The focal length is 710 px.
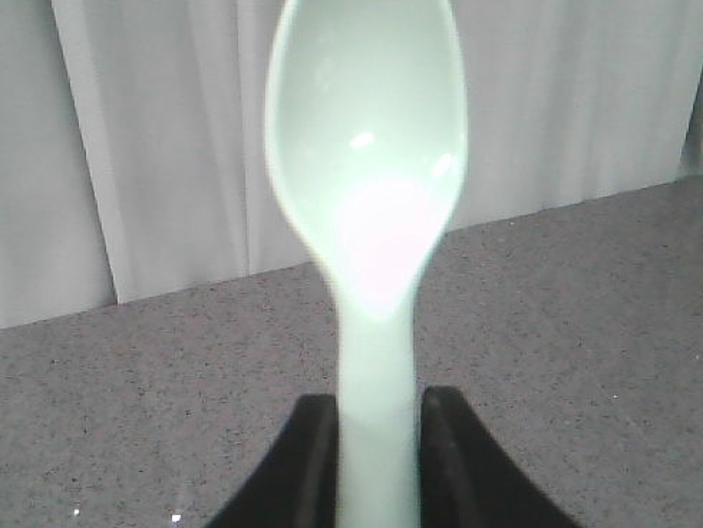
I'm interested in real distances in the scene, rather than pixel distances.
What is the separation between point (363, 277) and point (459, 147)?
4.0 centimetres

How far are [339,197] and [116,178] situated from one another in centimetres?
53.5

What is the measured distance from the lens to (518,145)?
79.2 cm

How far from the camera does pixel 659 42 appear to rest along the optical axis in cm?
77.5

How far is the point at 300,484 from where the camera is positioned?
0.087 m

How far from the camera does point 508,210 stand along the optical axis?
839mm

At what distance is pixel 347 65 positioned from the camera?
13.8cm

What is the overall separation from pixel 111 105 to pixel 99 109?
0.40 inches

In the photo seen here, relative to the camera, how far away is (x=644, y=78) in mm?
801

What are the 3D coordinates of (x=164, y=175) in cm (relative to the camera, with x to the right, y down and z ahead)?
(-17.2, -8.1, 65.7)

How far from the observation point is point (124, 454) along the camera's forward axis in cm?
57.4

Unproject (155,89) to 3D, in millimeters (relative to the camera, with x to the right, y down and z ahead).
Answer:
(-166, -148, 608)

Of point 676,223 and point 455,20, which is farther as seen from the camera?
point 676,223

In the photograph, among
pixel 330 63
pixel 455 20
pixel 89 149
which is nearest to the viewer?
pixel 330 63

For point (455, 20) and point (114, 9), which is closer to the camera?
point (114, 9)

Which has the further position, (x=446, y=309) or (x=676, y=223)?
(x=676, y=223)

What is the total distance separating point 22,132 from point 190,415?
270mm

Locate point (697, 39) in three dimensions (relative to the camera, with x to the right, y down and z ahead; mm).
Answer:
(384, -249, 778)

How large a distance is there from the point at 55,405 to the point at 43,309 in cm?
11.7

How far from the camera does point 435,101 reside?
14.0cm

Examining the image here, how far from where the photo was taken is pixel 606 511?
534 mm

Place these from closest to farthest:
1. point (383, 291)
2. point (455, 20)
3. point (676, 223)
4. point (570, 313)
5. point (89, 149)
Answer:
1. point (383, 291)
2. point (89, 149)
3. point (455, 20)
4. point (570, 313)
5. point (676, 223)

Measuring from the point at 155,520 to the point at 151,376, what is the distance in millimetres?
144
